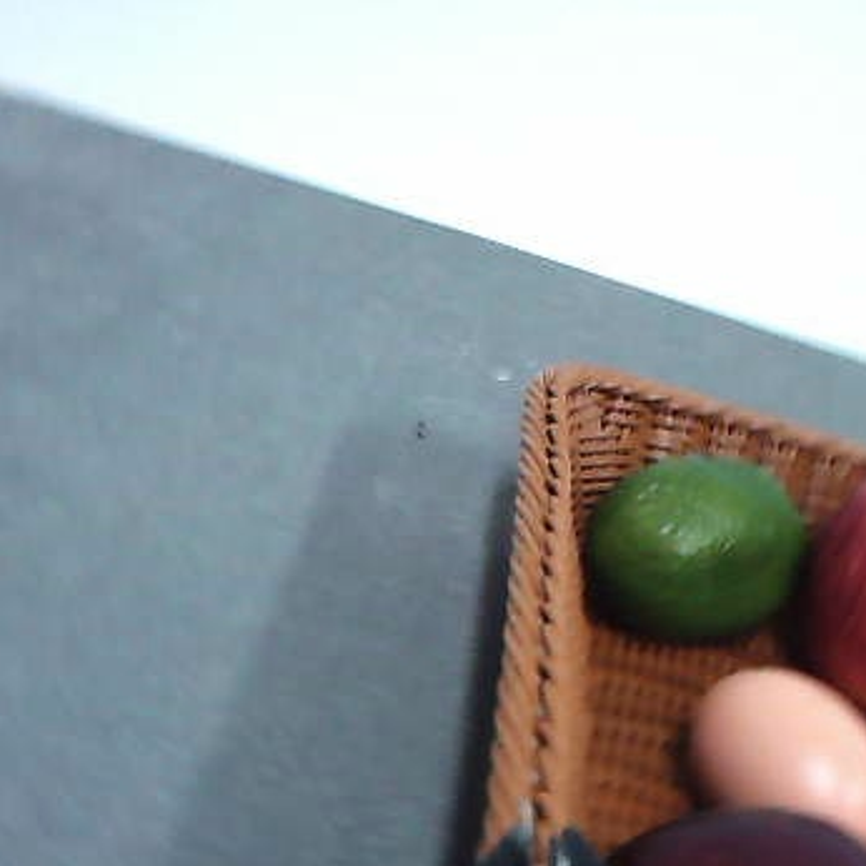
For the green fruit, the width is 3 in.
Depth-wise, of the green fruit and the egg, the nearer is the egg.
